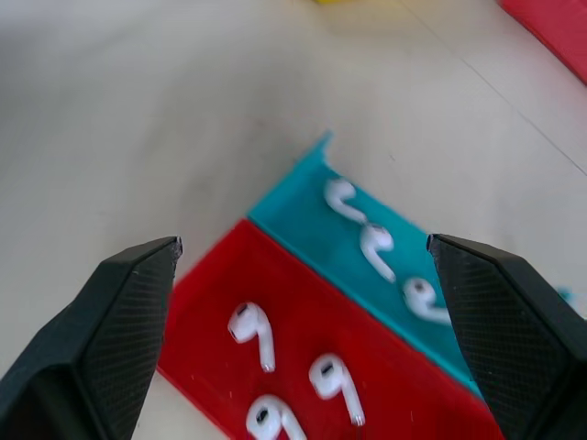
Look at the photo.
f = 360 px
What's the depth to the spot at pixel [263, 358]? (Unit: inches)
Depth: 6.7 in.

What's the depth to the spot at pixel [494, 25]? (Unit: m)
Maybe 0.344 m.

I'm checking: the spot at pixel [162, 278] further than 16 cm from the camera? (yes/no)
No.

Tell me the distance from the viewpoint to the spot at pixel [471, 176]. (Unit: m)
Looks like 0.254 m.

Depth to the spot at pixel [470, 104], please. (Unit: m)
The spot at pixel [470, 104] sits about 0.288 m away.

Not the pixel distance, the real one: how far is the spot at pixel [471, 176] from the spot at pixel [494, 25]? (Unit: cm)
Roughly 19.3 cm.

